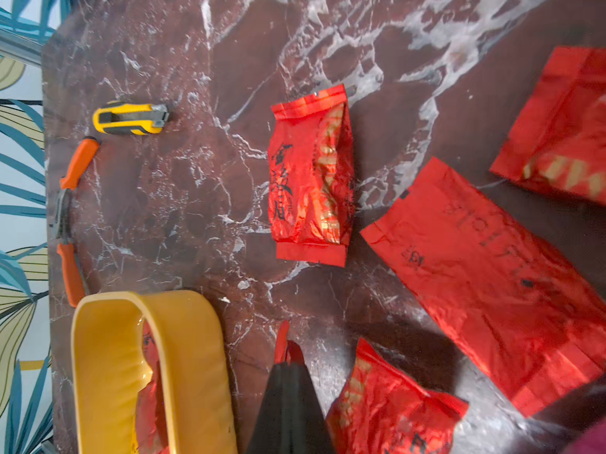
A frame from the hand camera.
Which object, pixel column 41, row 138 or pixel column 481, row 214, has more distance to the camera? pixel column 41, row 138
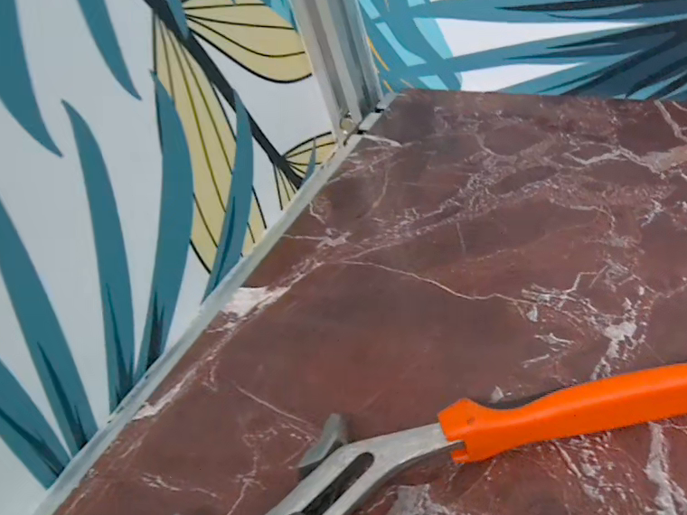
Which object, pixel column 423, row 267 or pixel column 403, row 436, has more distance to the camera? pixel column 423, row 267
